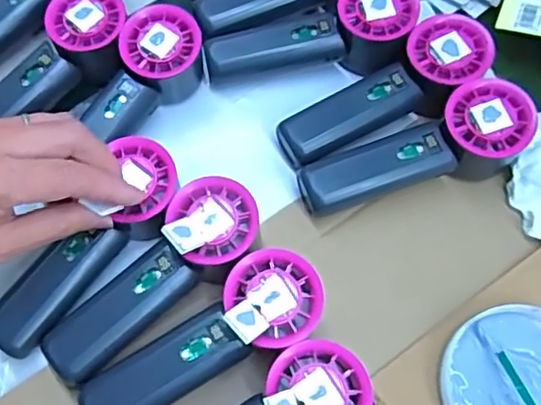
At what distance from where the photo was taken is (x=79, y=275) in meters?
0.372

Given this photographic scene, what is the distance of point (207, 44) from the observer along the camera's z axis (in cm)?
45.1

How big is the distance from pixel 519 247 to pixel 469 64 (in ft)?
0.430

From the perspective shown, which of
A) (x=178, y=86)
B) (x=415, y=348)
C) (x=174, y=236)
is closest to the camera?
(x=174, y=236)

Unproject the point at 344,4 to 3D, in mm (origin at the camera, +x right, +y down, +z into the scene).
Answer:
(53, -144, 448)

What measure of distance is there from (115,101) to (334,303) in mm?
205

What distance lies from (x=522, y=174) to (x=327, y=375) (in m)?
0.207

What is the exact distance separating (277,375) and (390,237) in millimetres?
143

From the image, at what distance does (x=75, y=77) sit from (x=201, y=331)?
210 mm

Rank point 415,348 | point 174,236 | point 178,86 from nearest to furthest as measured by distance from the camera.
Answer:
point 174,236, point 415,348, point 178,86

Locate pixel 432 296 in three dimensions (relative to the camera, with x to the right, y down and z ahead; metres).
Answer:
(0.108, 0.063, 0.425)

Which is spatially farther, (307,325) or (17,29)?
(17,29)

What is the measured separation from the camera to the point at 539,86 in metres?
0.516

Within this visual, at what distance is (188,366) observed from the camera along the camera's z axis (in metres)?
0.355

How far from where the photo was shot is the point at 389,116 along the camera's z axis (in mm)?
445

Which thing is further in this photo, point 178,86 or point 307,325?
point 178,86

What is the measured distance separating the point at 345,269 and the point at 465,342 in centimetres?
8.6

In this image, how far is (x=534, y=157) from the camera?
44.1 cm

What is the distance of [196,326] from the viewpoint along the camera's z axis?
14.30 inches

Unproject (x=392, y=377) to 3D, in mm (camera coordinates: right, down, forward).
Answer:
(77, 111, 401)

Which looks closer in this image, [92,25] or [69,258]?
[69,258]

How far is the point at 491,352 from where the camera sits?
1.308 feet

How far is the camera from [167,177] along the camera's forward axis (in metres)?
0.384
